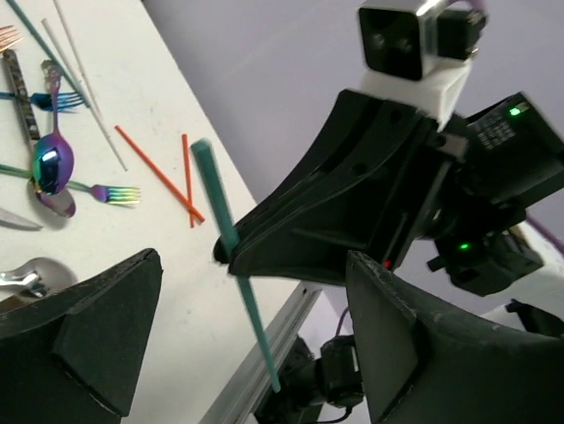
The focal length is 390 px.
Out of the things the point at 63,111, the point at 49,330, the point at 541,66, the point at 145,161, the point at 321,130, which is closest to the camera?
the point at 49,330

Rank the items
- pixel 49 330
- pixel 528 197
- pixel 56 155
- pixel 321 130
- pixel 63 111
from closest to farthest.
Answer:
pixel 49 330, pixel 321 130, pixel 528 197, pixel 56 155, pixel 63 111

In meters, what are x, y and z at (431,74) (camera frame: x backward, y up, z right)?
(-0.215, 0.076, 0.082)

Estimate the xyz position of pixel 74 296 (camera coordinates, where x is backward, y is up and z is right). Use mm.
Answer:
(-93, -21, -52)

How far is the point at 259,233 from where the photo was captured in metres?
0.177

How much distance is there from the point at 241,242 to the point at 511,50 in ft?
2.237

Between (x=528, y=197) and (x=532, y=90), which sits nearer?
(x=528, y=197)

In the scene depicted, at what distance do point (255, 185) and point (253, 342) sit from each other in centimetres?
37.1

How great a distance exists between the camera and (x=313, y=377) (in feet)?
1.839

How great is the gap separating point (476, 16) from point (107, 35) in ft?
1.963

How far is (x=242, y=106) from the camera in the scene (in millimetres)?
820

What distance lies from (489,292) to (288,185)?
21.1 cm

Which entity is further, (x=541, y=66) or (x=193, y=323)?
(x=541, y=66)

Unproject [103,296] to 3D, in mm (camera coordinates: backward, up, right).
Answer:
(-97, -22, -46)

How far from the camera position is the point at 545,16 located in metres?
0.626

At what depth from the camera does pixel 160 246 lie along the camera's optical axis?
508 millimetres

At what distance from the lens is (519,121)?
0.242m

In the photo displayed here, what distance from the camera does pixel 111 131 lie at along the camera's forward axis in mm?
524

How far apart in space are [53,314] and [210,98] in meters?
0.808

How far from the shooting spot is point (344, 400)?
1.713 feet

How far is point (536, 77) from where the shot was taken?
64.7 cm

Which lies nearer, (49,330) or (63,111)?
(49,330)

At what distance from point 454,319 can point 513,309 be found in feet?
1.561
